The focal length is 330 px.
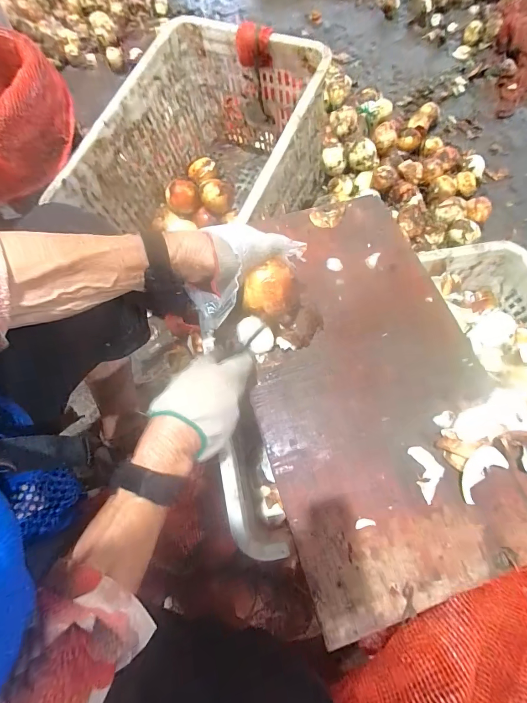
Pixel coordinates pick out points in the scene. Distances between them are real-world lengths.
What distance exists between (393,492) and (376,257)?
1.076 ft

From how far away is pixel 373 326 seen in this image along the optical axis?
44.6 centimetres

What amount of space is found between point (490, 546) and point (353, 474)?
158mm

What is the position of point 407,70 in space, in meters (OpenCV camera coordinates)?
(0.581, -1.109, 1.333)

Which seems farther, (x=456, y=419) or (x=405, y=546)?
(x=456, y=419)

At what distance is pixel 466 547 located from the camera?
32.5cm

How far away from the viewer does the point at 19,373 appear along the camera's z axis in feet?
1.531

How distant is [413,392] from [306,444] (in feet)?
0.496

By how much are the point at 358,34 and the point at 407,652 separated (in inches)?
73.03

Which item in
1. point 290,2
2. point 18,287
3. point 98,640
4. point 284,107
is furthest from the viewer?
point 290,2

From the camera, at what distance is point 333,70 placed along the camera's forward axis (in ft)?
3.706

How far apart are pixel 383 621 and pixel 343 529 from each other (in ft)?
0.285

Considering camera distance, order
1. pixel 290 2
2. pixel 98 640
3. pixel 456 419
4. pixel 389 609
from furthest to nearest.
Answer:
1. pixel 290 2
2. pixel 456 419
3. pixel 389 609
4. pixel 98 640

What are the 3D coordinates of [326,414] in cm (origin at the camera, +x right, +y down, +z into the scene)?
(7.8, 7.9, 39.1)

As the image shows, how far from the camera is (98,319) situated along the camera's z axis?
472 millimetres

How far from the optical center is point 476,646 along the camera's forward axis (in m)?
0.279

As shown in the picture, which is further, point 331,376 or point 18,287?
point 331,376

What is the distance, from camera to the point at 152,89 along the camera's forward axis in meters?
0.721

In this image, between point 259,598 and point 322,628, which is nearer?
point 322,628

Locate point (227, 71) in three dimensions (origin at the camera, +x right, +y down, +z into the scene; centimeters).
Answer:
(-7.4, -61.4, 76.6)

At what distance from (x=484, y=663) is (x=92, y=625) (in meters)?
0.361

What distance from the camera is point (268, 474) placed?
0.518 meters

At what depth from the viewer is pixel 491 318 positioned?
0.496 m
